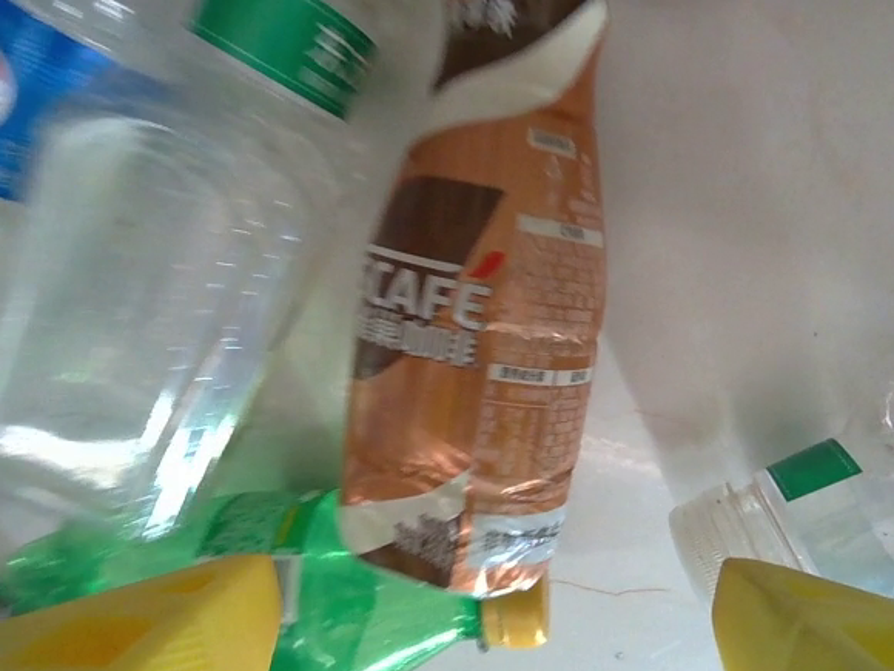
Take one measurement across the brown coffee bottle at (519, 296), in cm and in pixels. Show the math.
True span ≈ 5.4 cm
Endpoints: (364, 279), (604, 306)
Span in pixels = √((604 - 364)² + (306 - 279)²) = 242 px
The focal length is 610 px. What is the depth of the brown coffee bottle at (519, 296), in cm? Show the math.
Distance = focal length × true span / span in pixels = 610 × 5.4 / 242 = 13.6 cm
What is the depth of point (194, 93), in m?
0.12
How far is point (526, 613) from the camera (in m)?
0.16
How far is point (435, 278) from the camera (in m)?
0.12
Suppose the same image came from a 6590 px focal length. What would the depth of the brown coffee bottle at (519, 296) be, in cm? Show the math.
Distance = focal length × true span / span in pixels = 6590 × 5.4 / 242 = 147.0 cm
